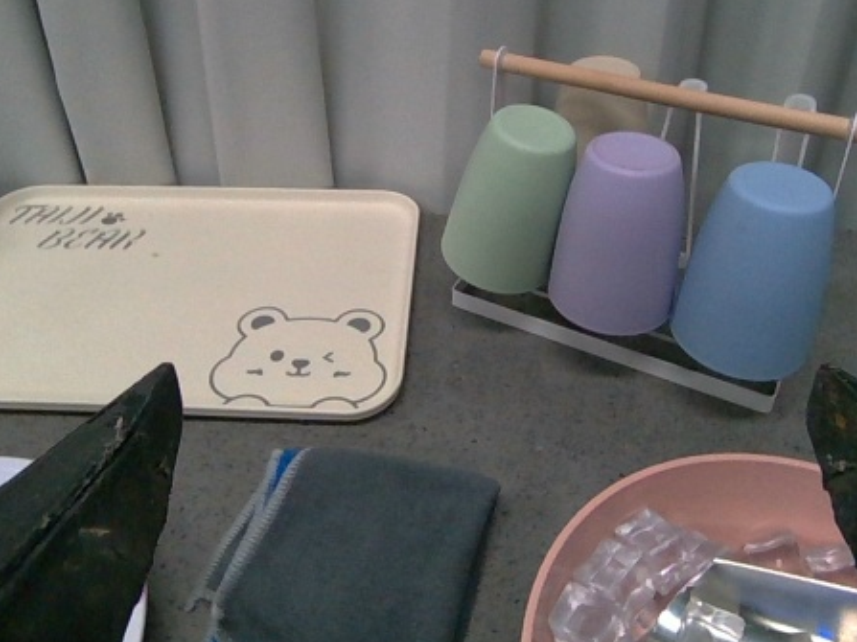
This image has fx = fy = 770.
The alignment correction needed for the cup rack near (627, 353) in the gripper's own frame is 13 cm right and 26 cm down.
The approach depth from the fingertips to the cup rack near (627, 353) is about 32 cm.
